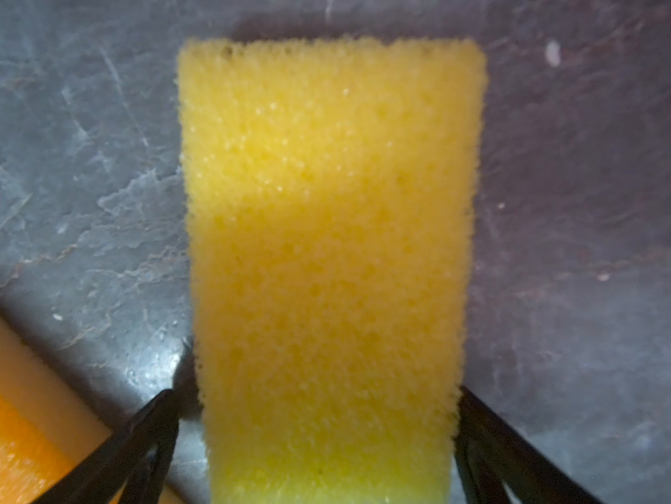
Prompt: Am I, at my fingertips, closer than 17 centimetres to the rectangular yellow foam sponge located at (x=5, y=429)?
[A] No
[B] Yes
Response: B

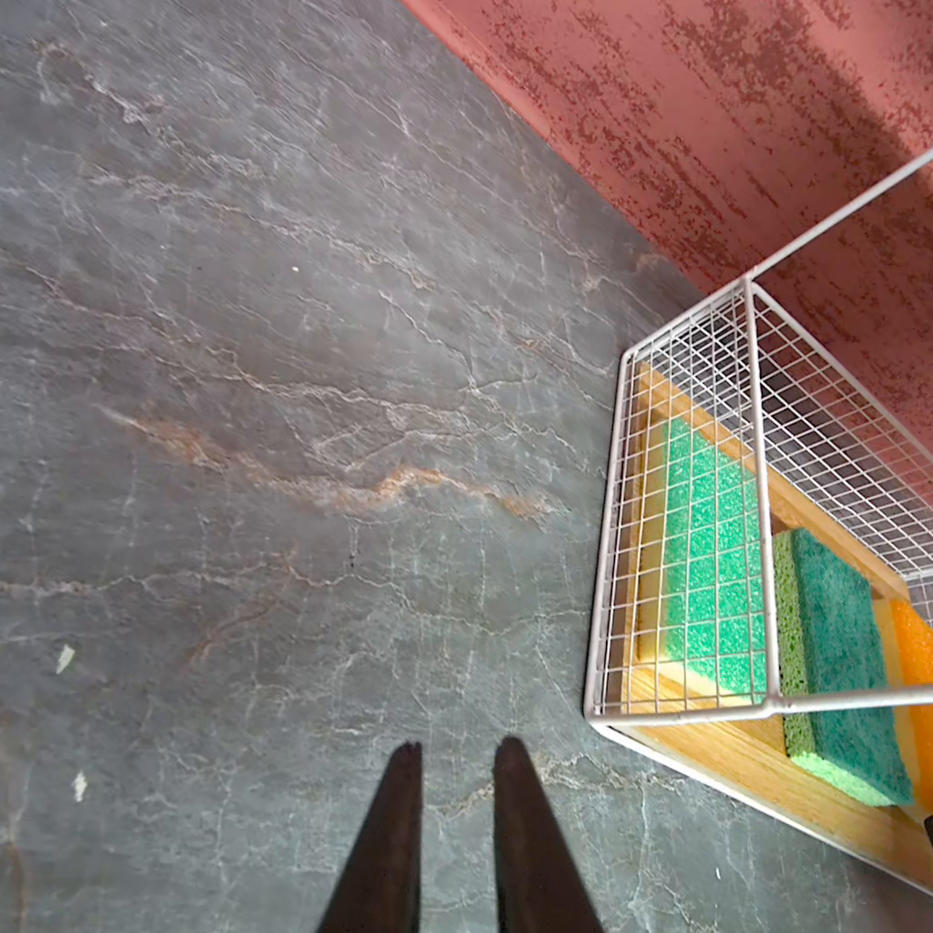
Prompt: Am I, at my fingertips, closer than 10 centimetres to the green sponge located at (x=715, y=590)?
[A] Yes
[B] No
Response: B

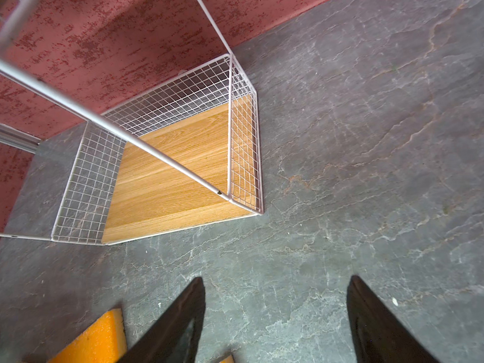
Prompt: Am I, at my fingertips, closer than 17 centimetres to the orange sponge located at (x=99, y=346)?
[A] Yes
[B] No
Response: B

